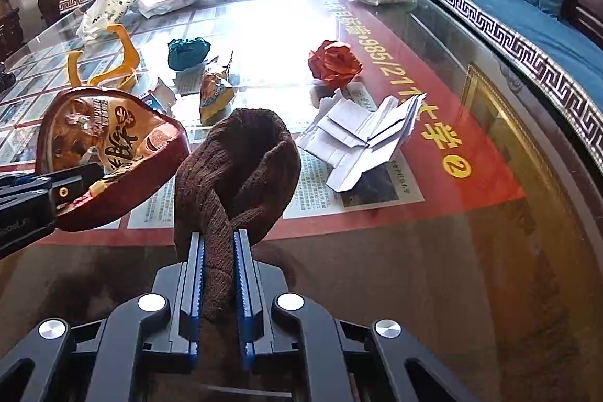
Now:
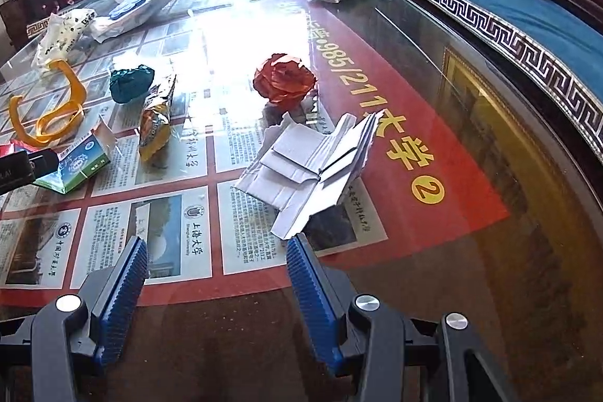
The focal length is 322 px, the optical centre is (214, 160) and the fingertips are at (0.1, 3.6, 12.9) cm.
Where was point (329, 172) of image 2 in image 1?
[377, 140]
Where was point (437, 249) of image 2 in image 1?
[465, 214]
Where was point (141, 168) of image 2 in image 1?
[200, 126]
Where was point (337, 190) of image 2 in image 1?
[387, 153]
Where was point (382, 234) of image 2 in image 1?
[420, 197]
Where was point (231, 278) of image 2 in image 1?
[289, 222]
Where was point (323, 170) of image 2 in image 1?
[371, 138]
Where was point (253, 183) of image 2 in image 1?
[310, 143]
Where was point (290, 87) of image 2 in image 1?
[340, 69]
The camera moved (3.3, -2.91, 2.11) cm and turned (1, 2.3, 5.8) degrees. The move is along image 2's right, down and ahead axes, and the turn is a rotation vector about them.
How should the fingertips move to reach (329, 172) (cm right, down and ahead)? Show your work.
Match in image 1: (377, 140)
Lens distortion: too large to triangulate
Depth by eye ≈ 18.1 cm
Right of the camera ≈ 6.8 cm
Down from the camera ≈ 0.7 cm
Offset = (right, down, depth) - fingertips = (6.8, 0.7, 18.1) - (0.1, 3.6, 12.9) = (6.7, -2.9, 5.2) cm
If I closed now, would that point be between the fingertips? no
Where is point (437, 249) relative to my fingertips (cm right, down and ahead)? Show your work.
Match in image 1: (465, 214)
Lens distortion: too large to triangulate
Depth by eye ≈ 14.5 cm
Right of the camera ≈ 12.7 cm
Down from the camera ≈ 5.0 cm
Offset = (right, down, depth) - fingertips = (12.7, 5.0, 14.5) - (0.1, 3.6, 12.9) = (12.6, 1.4, 1.6) cm
If I closed now, would that point be between the fingertips? no
